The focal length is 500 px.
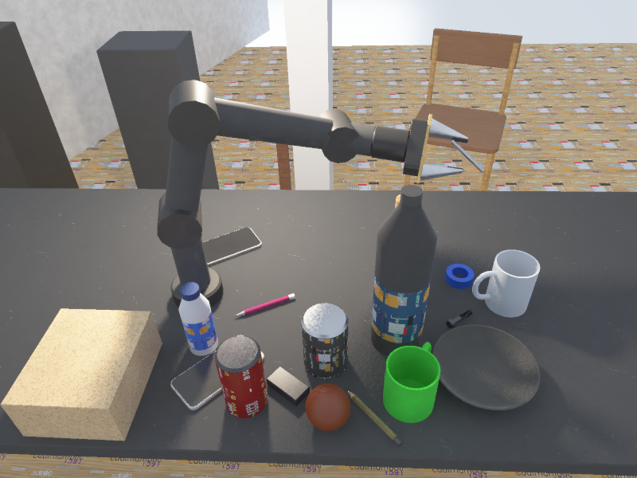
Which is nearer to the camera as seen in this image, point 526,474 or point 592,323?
point 592,323

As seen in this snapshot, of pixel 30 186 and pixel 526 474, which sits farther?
pixel 30 186

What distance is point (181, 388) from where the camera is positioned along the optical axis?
31.65 inches

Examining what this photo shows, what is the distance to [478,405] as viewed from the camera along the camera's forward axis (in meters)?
0.739

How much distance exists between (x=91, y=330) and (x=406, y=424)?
51.8 centimetres

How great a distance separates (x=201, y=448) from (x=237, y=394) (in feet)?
0.322

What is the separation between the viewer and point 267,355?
0.861 metres

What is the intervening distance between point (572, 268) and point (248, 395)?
0.703 meters

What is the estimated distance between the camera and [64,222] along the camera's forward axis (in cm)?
118.0

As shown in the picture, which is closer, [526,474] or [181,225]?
[181,225]

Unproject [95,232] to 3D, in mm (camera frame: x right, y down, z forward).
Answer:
(-512, -16, 1148)

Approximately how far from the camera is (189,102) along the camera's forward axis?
2.304 ft

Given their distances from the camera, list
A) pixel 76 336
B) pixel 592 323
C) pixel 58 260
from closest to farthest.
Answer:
pixel 76 336 → pixel 592 323 → pixel 58 260

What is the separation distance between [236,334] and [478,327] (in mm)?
428

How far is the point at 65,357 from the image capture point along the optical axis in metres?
0.763

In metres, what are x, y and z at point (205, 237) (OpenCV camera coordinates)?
(-0.254, -0.004, 1.124)

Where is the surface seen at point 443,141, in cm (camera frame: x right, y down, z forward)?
(59.9, -46.6, 238.2)

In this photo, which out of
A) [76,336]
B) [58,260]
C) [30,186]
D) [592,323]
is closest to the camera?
[76,336]

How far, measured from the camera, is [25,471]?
164.4 centimetres

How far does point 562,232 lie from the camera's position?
110.5 centimetres

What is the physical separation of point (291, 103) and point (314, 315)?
124.8cm

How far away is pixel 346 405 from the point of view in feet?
2.379

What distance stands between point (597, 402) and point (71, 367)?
2.647 feet
